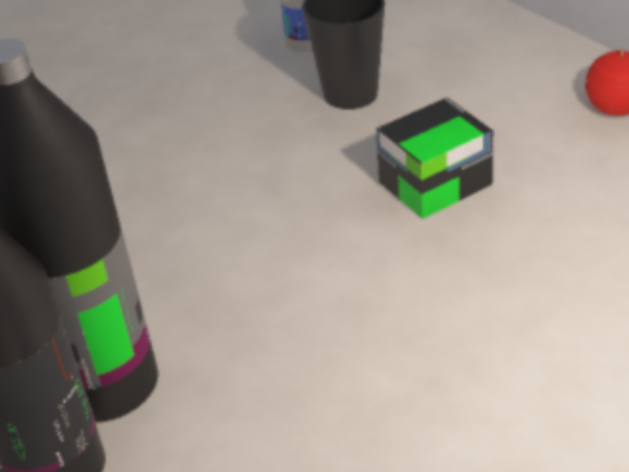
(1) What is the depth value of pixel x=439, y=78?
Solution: 1257 millimetres.
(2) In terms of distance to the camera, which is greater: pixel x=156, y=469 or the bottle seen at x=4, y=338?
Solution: Pixel x=156, y=469.
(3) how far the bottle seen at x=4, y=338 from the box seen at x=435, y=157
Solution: 441 millimetres.
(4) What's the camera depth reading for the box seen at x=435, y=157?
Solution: 1040 millimetres.
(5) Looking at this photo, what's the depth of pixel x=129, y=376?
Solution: 908 millimetres.
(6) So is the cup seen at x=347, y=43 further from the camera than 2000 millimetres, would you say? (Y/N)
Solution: N.
